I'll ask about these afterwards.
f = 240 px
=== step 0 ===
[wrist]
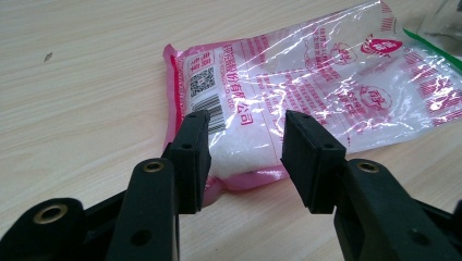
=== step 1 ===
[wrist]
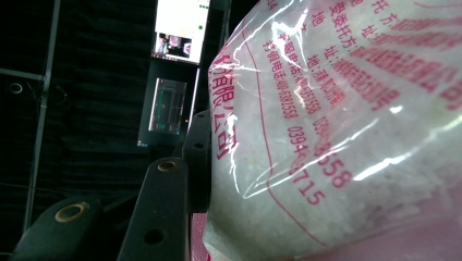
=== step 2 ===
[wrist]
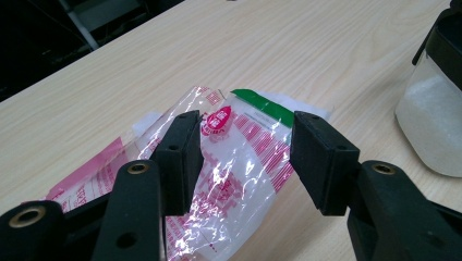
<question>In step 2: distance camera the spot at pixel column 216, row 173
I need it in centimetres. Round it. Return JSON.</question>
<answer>{"answer_cm": 16}</answer>
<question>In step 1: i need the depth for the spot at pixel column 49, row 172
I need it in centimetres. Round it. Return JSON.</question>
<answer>{"answer_cm": 195}</answer>
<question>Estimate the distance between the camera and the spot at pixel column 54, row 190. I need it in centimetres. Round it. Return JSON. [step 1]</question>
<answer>{"answer_cm": 196}</answer>
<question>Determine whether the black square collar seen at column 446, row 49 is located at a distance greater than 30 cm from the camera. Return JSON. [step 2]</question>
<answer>{"answer": false}</answer>
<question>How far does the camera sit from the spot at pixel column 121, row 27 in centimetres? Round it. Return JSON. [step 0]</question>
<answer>{"answer_cm": 28}</answer>
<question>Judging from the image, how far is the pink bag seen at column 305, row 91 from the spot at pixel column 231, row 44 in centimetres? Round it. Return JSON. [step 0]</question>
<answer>{"answer_cm": 7}</answer>
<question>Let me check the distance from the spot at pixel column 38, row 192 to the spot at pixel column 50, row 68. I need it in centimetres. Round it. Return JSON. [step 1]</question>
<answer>{"answer_cm": 102}</answer>
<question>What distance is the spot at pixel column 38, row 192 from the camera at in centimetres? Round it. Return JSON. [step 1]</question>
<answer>{"answer_cm": 195}</answer>
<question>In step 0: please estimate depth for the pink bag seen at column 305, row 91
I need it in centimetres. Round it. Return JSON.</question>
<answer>{"answer_cm": 16}</answer>
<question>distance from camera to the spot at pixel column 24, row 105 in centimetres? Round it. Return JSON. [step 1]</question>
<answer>{"answer_cm": 188}</answer>
